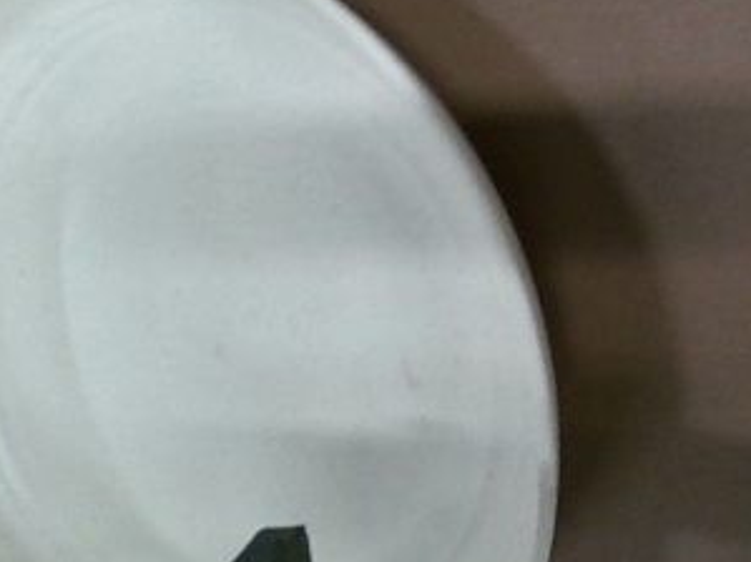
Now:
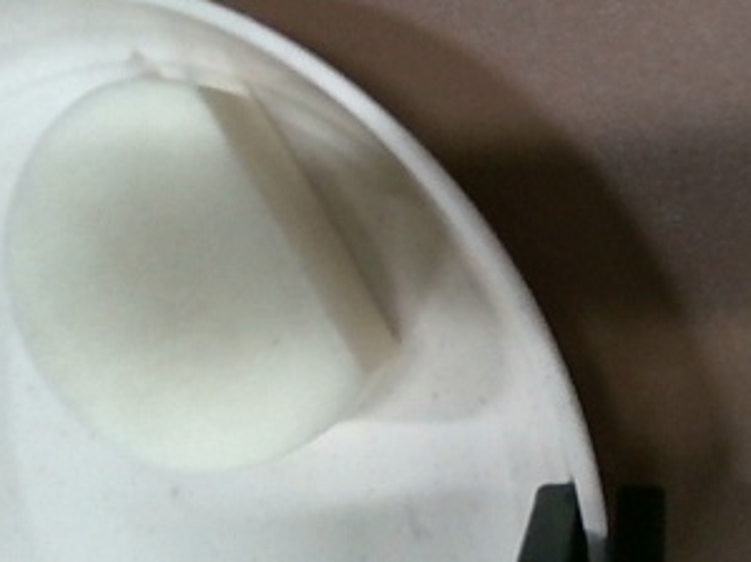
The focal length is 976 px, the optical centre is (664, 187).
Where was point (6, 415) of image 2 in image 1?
[54, 268]
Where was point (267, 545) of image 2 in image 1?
[280, 382]
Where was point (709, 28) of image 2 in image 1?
out of view
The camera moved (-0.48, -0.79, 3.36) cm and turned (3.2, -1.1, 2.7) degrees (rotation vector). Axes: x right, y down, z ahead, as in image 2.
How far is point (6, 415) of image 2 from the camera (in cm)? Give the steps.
Same point in image 1: (54, 268)
Lens distortion: too large to triangulate
Depth ~ 19.9 cm
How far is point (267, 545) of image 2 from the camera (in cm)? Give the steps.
Same point in image 1: (280, 382)
Lens distortion: small
With the camera's turn undone = (280, 382) rotated by (-3.2, 1.1, -2.7) degrees = (307, 455)
Shift in y = 455 - 545 = -90 px
Pixels from centre = 455 - 187 = 268 px
Depth = (focal length * move down - pixels from centre * move ahead) / shift = (976 * (-0.79) - 268 * 3.36) / (-90) = (-771.04 - 900.48) / (-90) = -1671.52 / (-90) = 18.6 cm
